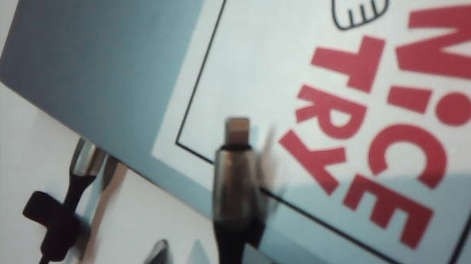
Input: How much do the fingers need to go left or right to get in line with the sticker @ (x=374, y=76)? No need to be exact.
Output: right by 4 centimetres
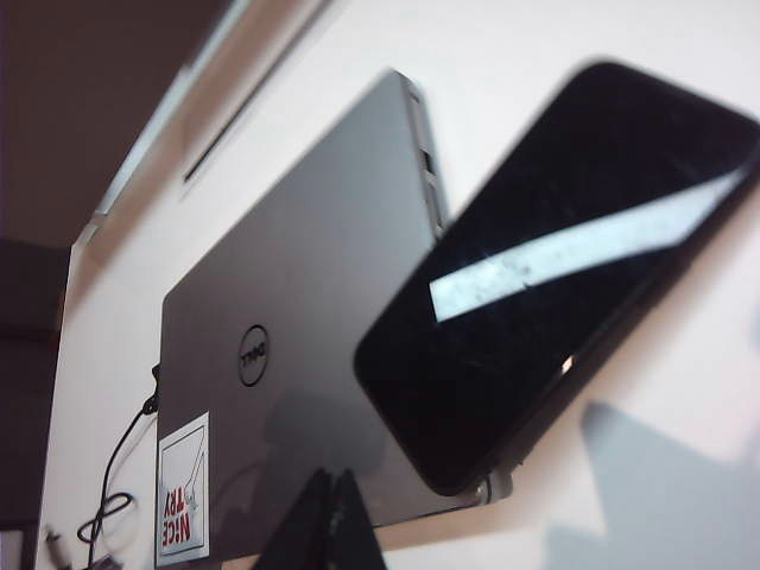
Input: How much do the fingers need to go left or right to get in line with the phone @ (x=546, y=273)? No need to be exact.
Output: right by 6 centimetres
